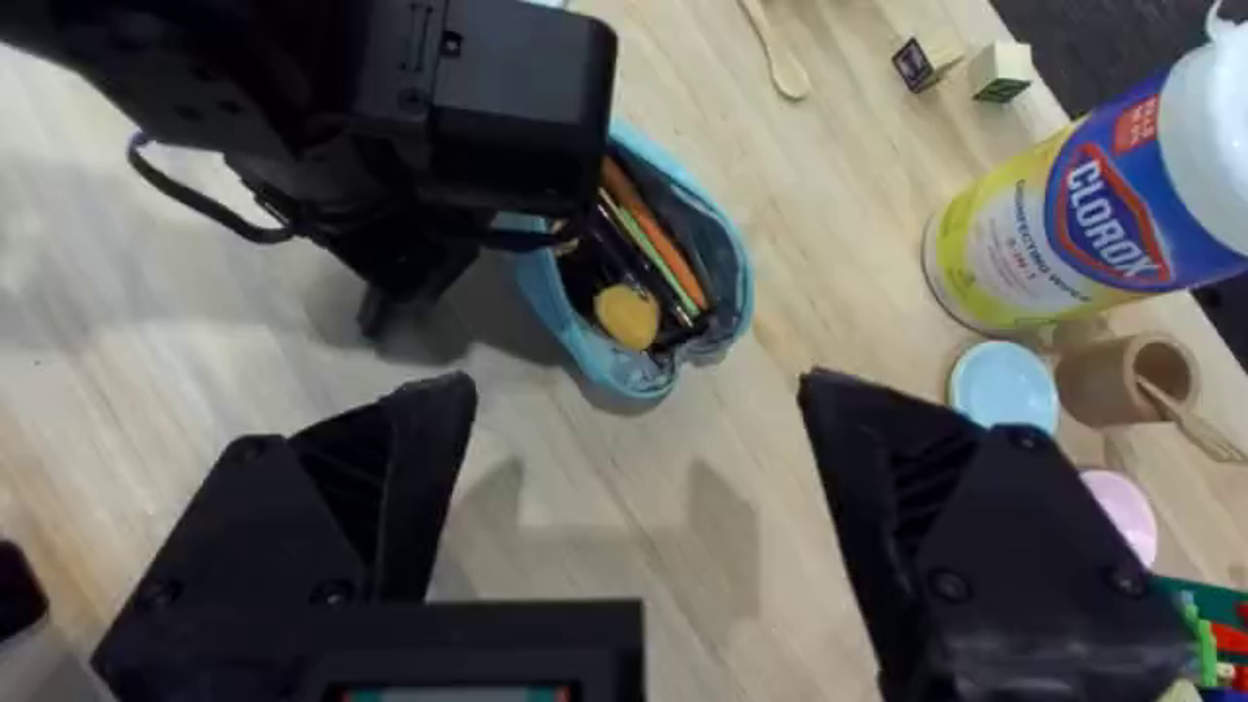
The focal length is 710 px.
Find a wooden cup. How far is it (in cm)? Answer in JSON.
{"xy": [1120, 381], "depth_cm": 45.2}
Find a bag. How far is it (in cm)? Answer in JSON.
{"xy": [644, 293], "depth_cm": 42.7}
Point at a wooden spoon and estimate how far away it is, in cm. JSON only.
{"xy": [769, 47], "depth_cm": 50.5}
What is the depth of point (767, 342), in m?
0.468
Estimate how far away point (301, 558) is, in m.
0.113
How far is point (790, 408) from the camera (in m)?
0.463
